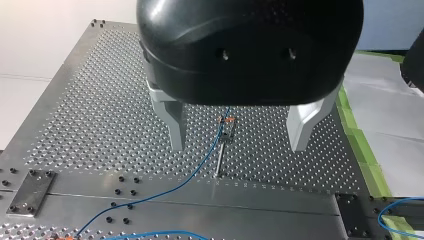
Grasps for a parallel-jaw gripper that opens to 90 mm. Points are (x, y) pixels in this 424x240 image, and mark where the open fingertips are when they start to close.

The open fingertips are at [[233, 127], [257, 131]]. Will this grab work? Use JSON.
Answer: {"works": false, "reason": "finger_hits_object"}

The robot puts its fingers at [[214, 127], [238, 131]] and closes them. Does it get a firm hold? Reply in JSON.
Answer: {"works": true}

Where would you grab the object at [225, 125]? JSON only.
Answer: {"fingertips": [[216, 120], [235, 143]]}

